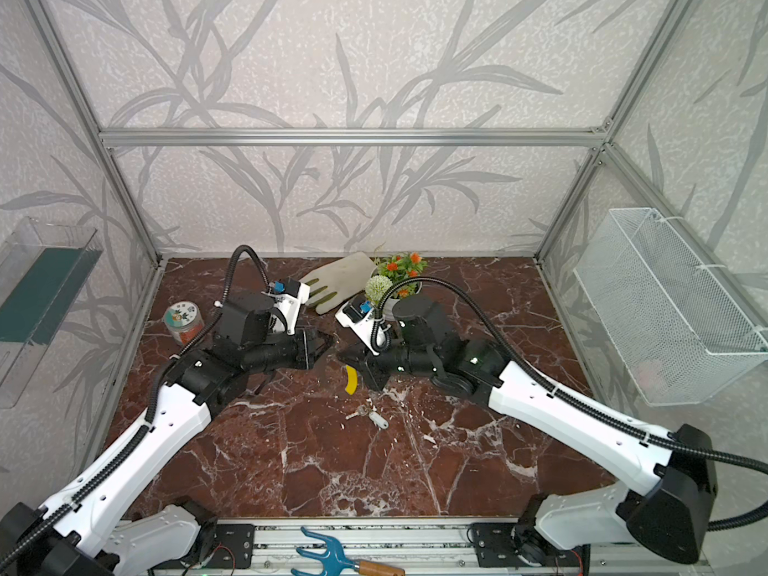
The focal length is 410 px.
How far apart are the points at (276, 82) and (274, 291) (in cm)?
51.9
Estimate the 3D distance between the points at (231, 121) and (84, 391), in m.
0.716
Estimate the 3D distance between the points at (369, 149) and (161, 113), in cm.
50.0
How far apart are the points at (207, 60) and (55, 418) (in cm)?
81.1
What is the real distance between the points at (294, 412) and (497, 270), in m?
0.725
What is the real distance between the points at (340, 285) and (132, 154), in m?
0.631
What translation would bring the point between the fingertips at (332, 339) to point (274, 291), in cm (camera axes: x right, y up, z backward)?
-9.3, 8.6, 6.7
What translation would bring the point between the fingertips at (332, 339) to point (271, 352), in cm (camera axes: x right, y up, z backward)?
-9.1, -0.7, 11.5
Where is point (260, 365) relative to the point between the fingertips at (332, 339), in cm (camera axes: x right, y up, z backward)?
-10.6, -2.4, 12.7
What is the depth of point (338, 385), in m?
0.967
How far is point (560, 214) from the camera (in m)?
1.153
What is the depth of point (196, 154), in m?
1.027
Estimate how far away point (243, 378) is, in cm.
55.0
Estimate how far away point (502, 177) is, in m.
1.090
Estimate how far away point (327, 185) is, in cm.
110.3
